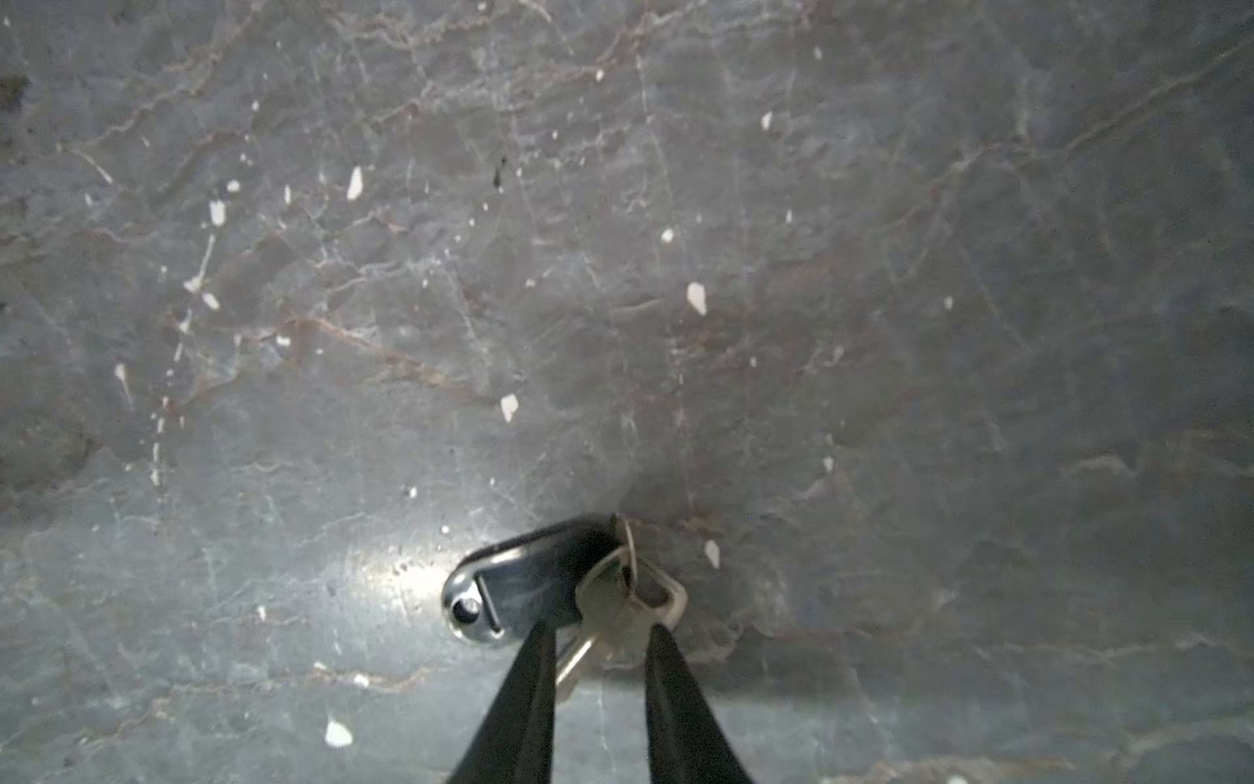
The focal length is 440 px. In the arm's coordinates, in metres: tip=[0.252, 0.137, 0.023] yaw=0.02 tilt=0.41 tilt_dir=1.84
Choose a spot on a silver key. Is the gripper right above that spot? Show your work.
Silver key: at (616, 624)
Where the gripper would land: (599, 614)
Offset right in the image ≈ 0.004 m
Offset up in the image ≈ -0.002 m
Image right, in the arm's axes = (cos(yaw), sin(yaw)) = (cos(0.02), sin(0.02)) = (1.000, 0.020)
Image up, in the arm's axes = (-sin(yaw), cos(yaw)) = (-0.020, 1.000)
Move = offset right × image right + offset up × image up = 0.004 × (1.000, 0.020) + (-0.002) × (-0.020, 1.000) = (0.004, -0.002) m
Target = tip + move = (0.252, 0.137) + (0.004, -0.002) = (0.256, 0.135) m
Length of the move = √(0.004² + (-0.002)²) = 0.004 m
Lined up (within 0.02 m)? 0.004 < 0.02, so yes
